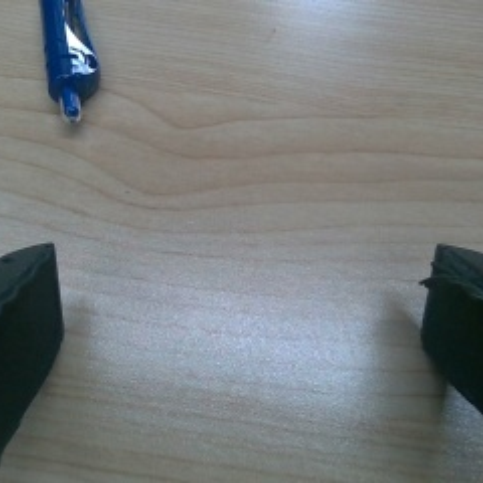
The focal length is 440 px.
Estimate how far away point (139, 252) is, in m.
0.112
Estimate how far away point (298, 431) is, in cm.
9.3
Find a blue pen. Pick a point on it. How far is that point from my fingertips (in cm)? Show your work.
Where the fingertips would meet: at (239, 266), depth ≈ 11.2 cm
Blue pen: at (71, 53), depth ≈ 13.5 cm
Forward = object depth - fingertip depth = 13.5 - 11.2 = 2.3 cm
Right of the fingertips ≈ -5.0 cm
Down from the fingertips ≈ -6.5 cm
Straight-line distance = √(forward² + right² + down²) = √(2.3² + (-5.0)² + (-6.5)²) = 8.5 cm
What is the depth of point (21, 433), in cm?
9.2
